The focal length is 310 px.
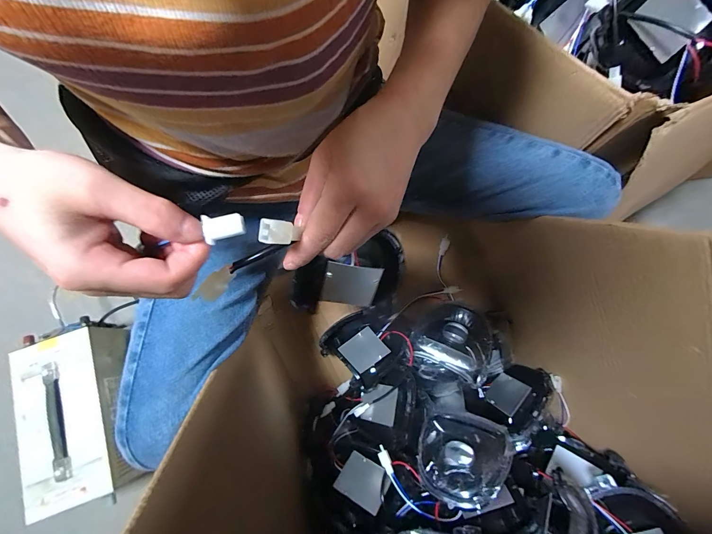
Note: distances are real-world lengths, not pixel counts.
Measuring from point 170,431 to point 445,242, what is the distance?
47.5 centimetres

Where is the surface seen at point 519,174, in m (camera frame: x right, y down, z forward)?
(0.191, -0.108, 0.366)

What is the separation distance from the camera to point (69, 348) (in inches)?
23.37

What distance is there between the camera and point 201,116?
0.217 m

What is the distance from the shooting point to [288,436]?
0.475 m

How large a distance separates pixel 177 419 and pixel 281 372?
22.4cm

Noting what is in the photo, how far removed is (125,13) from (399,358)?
0.528 metres

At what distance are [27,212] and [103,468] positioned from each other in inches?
25.03

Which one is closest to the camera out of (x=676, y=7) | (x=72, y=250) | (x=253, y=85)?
(x=72, y=250)

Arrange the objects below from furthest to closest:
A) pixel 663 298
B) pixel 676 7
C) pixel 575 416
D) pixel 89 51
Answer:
pixel 575 416 > pixel 676 7 > pixel 663 298 > pixel 89 51

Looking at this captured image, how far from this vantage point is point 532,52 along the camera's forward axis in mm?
337

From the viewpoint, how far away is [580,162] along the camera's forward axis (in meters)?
0.344

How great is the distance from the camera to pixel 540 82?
34.8 cm

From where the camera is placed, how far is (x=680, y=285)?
0.261 metres

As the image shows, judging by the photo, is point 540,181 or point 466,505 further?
point 466,505

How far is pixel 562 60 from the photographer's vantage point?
0.320m

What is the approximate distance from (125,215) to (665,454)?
59.7 cm

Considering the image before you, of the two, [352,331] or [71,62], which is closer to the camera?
[71,62]

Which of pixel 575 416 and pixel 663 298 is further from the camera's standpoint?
pixel 575 416

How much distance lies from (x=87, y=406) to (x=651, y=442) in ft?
2.875

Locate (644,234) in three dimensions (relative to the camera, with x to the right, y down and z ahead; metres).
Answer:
(0.246, -0.027, 0.267)

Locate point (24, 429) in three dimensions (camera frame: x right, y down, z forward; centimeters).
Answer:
(-58.1, 28.5, 54.9)

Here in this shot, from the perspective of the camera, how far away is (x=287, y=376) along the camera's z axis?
0.529m
